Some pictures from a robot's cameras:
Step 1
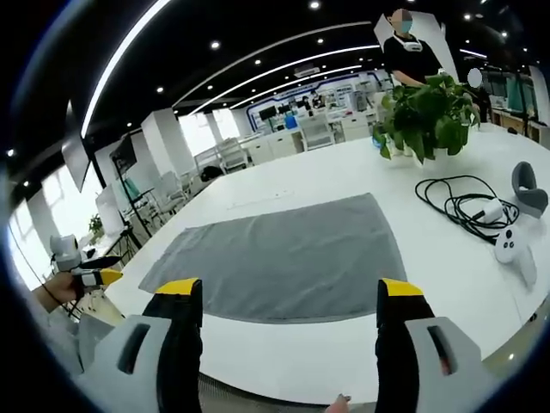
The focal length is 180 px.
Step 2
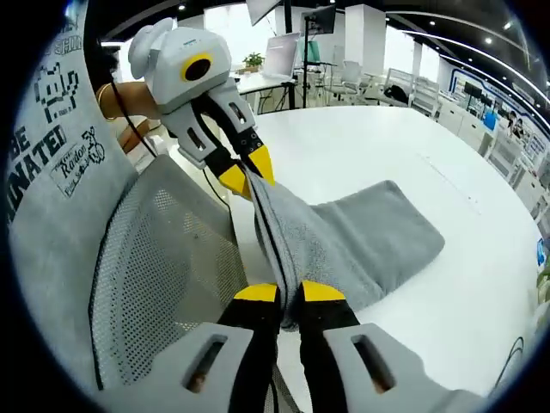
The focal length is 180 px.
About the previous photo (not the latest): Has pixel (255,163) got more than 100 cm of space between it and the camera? Yes.
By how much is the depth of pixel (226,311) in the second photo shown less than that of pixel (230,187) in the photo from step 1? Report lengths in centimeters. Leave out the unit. 94.5
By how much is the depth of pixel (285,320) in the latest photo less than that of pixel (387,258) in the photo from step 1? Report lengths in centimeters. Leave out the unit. 17.9
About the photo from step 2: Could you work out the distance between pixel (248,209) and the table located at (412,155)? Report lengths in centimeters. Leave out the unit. 50.3
